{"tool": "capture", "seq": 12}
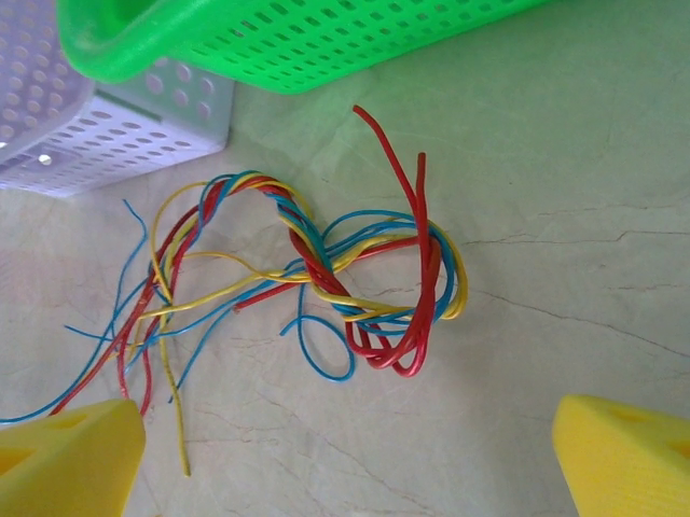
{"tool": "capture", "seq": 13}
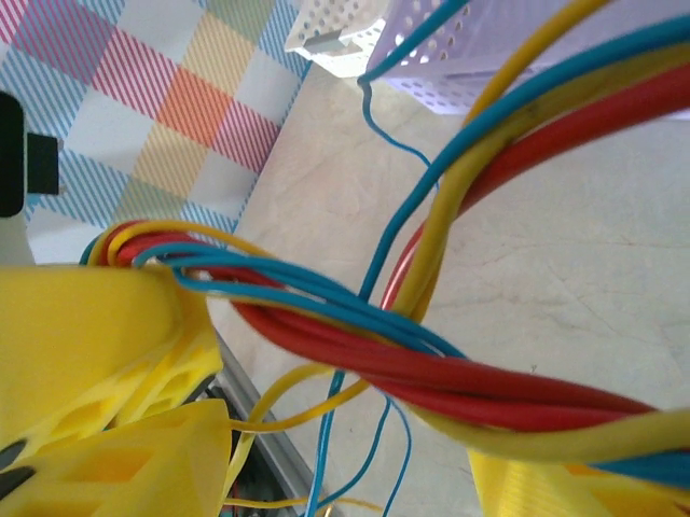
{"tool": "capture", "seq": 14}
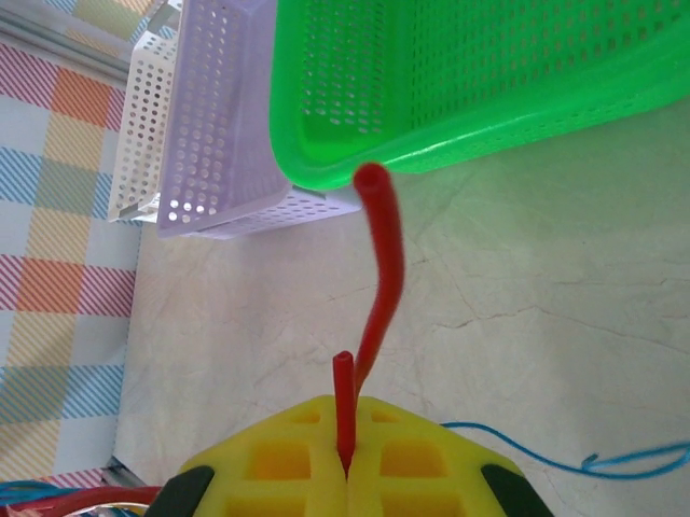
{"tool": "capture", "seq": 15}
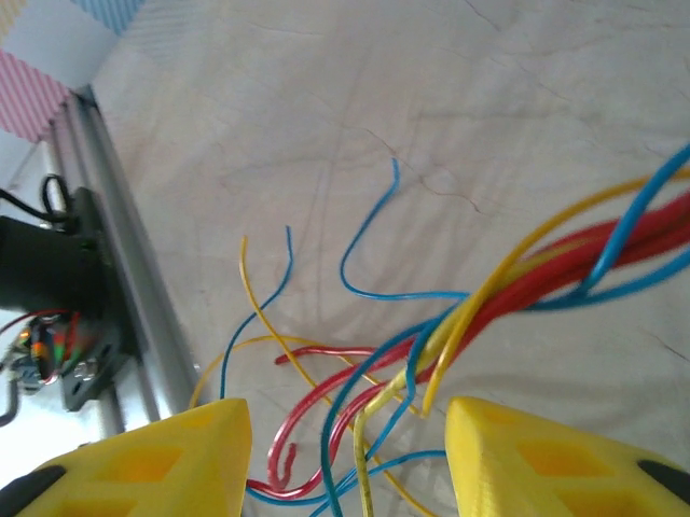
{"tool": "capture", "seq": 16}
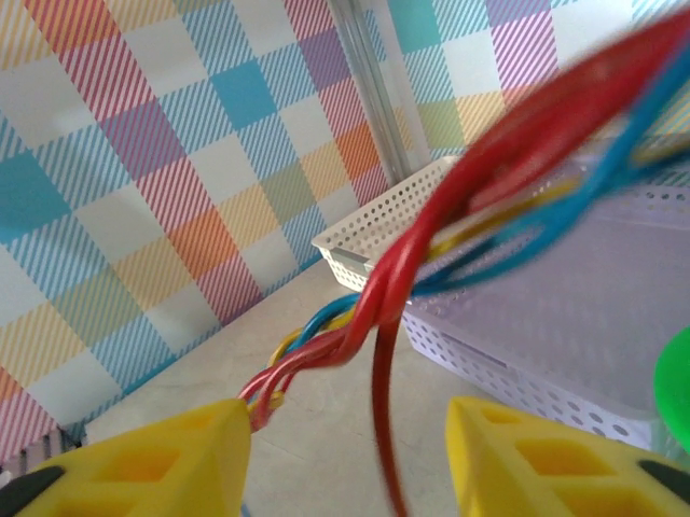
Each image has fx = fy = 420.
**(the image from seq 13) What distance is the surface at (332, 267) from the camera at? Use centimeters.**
43.2 cm.

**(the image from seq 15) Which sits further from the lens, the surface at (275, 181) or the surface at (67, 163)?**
The surface at (67, 163).

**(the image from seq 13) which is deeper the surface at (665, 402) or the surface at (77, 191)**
It's the surface at (77, 191).

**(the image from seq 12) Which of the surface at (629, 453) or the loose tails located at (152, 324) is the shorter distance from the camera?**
It looks like the surface at (629, 453) is nearer.

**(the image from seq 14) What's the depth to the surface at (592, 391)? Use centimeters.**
20.9 cm from the camera.

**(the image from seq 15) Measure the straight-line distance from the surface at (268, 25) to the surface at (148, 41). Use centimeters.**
I'd say 19.5 cm.

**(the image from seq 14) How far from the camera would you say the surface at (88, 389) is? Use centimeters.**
I'd say 73.1 cm.

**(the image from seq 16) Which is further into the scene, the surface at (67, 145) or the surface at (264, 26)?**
I think the surface at (264, 26).

